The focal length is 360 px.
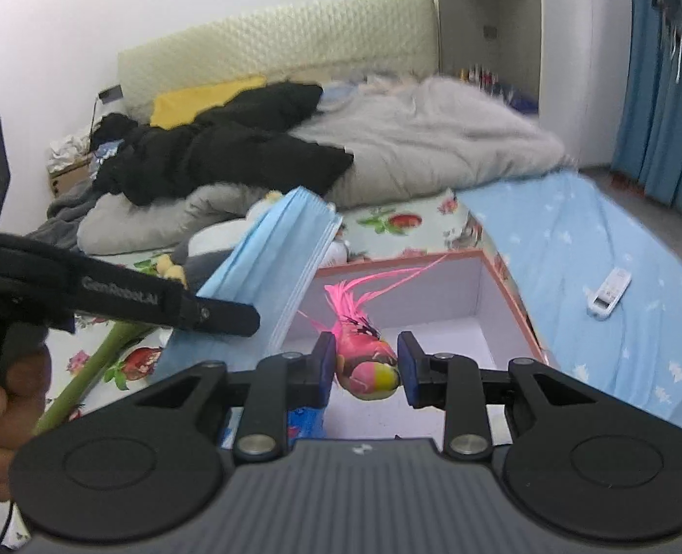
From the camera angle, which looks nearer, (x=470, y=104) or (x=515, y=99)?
(x=470, y=104)

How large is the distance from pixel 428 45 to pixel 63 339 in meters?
2.076

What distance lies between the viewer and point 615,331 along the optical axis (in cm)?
41.2

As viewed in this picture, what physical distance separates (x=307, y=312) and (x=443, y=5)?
1980mm

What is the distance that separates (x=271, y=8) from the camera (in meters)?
1.503

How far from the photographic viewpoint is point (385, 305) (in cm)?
47.8

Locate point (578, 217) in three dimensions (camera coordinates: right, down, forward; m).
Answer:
(0.505, -0.121, 0.646)

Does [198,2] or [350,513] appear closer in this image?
[350,513]

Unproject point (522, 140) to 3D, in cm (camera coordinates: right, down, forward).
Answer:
(50.0, -37.4, 86.0)

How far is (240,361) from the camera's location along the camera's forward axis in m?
0.191

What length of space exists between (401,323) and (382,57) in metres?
1.733

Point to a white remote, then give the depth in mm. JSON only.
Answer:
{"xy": [610, 291], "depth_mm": 463}

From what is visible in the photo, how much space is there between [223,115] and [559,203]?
2.872 feet

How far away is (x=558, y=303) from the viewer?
484mm

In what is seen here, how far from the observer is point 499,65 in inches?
68.99

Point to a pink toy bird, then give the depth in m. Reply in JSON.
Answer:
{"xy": [366, 362], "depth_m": 0.137}

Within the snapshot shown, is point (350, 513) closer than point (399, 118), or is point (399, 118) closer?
point (350, 513)

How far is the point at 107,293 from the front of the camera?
0.348 ft

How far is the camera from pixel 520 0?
131.7cm
